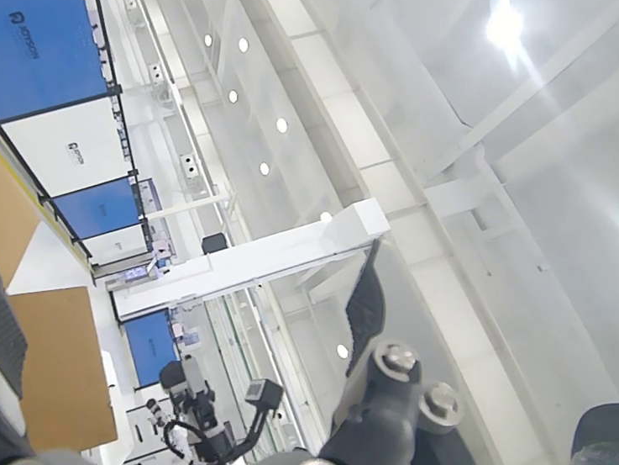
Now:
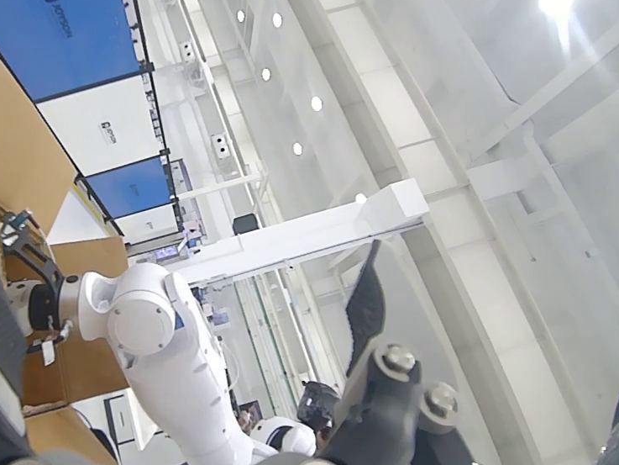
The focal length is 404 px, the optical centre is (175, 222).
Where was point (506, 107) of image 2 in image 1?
[459, 129]
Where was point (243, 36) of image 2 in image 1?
[211, 59]
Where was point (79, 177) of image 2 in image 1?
[45, 198]
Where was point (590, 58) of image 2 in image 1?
[536, 83]
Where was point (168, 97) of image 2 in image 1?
[136, 117]
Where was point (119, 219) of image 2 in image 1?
[87, 240]
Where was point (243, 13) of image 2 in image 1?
[210, 38]
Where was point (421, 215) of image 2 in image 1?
[383, 233]
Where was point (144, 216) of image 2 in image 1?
[112, 237]
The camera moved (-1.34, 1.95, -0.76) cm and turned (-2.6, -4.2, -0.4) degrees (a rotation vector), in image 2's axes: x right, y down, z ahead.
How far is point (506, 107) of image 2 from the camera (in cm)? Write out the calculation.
In image 1: (459, 129)
Lens distortion: too large to triangulate
Depth ≈ 405.7 cm
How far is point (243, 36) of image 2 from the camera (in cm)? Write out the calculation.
In image 1: (211, 59)
Lens distortion: small
With the camera's turn undone = (211, 59) rotated by (2.6, 4.2, 0.4) degrees = (243, 36)
Disparity in x = 243 − 243 = 0 px, too small to triangulate
Depth ≈ 777.6 cm
